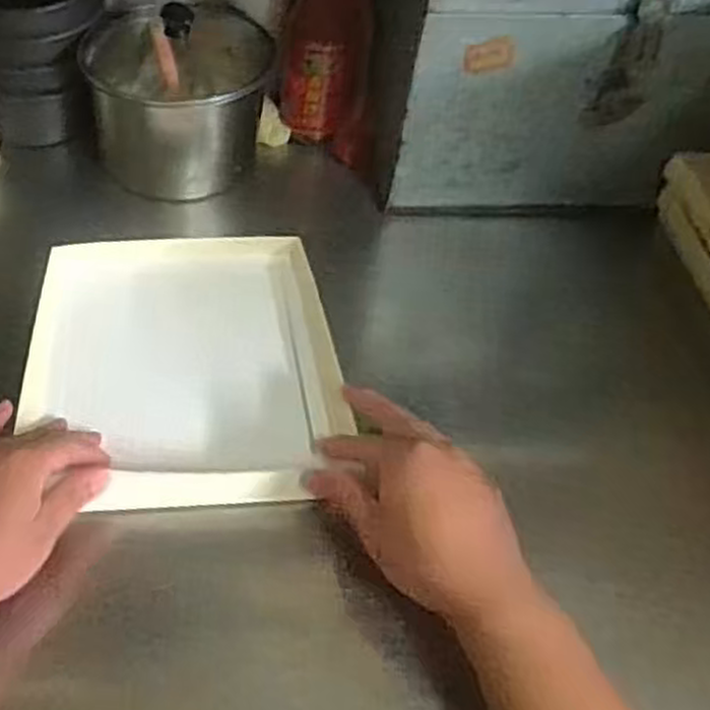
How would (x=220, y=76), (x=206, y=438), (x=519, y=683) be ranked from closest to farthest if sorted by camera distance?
(x=519, y=683) → (x=206, y=438) → (x=220, y=76)

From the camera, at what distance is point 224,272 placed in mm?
708

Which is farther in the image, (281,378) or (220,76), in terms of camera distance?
(220,76)

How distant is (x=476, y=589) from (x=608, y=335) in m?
0.401

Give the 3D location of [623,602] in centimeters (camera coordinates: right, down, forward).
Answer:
(15.8, 14.8, 59.0)

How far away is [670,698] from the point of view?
55.1cm

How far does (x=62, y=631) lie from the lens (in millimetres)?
524

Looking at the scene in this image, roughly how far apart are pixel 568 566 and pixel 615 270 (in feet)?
1.047

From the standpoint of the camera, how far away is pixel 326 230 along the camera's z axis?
90.1 cm

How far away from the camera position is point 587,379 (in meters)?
0.814

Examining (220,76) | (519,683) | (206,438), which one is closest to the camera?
(519,683)

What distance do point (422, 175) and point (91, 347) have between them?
0.347 m

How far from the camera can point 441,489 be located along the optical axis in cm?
51.1

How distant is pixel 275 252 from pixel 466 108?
211 millimetres

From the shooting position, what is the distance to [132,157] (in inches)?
29.74

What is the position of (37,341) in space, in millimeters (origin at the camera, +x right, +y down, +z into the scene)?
(-260, -9, 618)

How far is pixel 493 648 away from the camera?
1.566ft

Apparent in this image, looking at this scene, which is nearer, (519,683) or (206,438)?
(519,683)

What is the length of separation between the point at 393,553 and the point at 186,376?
219mm

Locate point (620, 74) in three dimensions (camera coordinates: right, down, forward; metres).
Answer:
(0.215, -0.239, 0.695)

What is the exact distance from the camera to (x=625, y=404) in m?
0.782

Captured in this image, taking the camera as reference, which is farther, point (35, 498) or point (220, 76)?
point (220, 76)

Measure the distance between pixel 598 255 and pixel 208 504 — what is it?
0.461 meters
